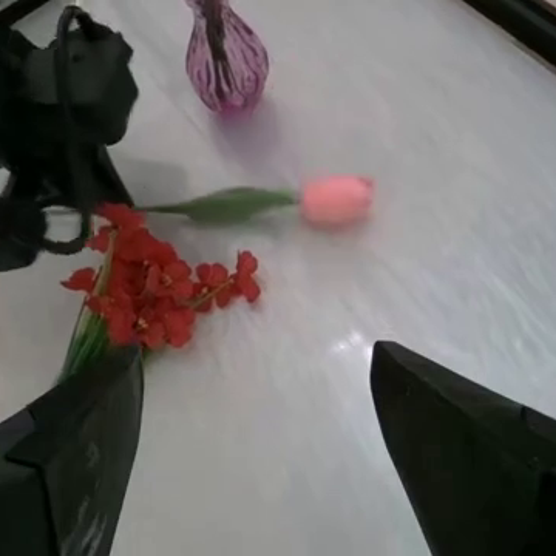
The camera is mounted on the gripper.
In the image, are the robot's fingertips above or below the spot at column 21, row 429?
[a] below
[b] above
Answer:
[b]
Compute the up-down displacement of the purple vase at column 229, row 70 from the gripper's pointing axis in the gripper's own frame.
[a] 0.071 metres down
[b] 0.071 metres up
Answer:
[b]
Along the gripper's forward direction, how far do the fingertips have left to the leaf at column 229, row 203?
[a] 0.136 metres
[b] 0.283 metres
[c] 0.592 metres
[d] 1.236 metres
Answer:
[b]
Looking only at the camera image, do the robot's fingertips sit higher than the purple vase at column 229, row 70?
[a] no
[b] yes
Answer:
[a]
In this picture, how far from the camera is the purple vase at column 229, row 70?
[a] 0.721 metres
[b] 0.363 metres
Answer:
[b]
